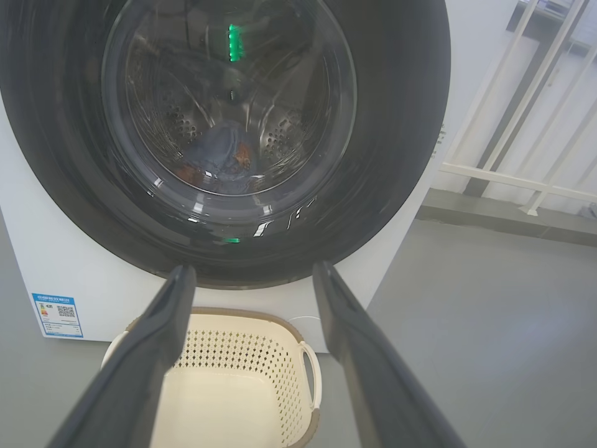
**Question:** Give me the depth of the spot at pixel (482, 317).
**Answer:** In camera coordinates, the spot at pixel (482, 317) has a depth of 94.2 cm.

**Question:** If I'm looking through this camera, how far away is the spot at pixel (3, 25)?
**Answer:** The range from the camera to the spot at pixel (3, 25) is 22.8 cm.

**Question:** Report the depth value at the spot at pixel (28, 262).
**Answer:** Looking through the camera, the spot at pixel (28, 262) is about 40.5 cm away.

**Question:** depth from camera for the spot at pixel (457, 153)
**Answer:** Looking through the camera, the spot at pixel (457, 153) is about 150.7 cm away.

